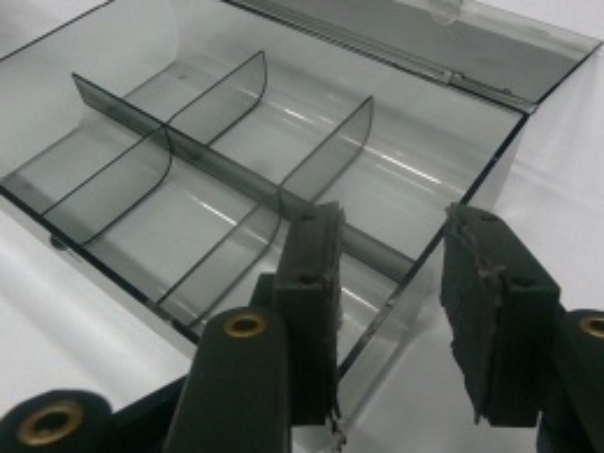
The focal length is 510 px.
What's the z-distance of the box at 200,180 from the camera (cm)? Looks like 20.9 cm.
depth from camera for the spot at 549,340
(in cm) 6.9 cm or so.
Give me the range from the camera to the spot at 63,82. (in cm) It's 22.6 cm away.
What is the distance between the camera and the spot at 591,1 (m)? Close to 0.279 m.
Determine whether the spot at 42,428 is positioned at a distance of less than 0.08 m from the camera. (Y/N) Y
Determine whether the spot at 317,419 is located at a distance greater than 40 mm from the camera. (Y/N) Y
